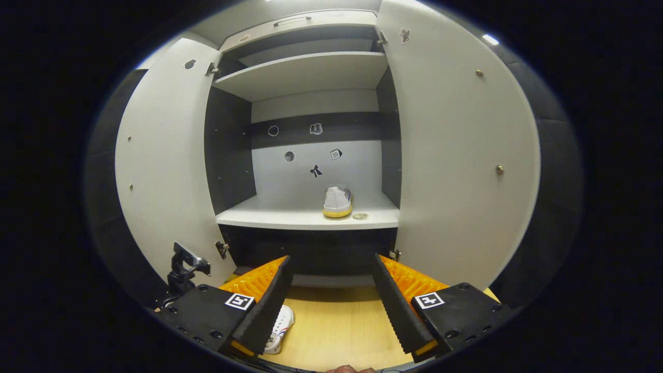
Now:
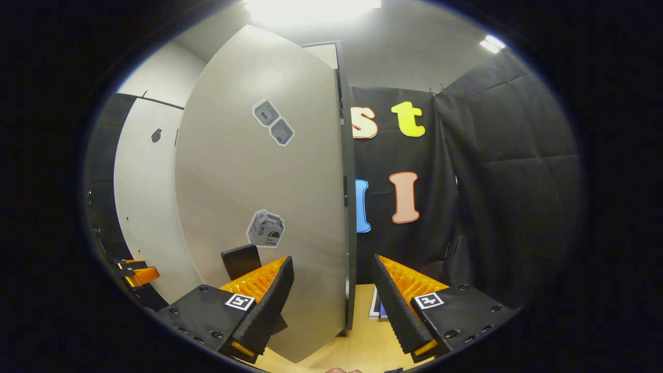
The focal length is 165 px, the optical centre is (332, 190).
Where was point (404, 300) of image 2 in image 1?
on the gripper
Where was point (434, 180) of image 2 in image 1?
hidden
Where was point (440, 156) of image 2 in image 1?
hidden
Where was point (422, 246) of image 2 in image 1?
hidden
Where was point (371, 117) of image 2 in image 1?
hidden
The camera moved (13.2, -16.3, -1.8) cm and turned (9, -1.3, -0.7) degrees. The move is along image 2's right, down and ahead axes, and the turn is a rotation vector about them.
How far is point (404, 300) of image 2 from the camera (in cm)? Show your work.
Match in image 1: it moves with the camera, so can't triangulate
Depth by eye ≈ 6.6 cm
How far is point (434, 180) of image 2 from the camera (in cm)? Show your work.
Match in image 1: hidden, so can't triangulate
Depth by eye ≈ 76.1 cm
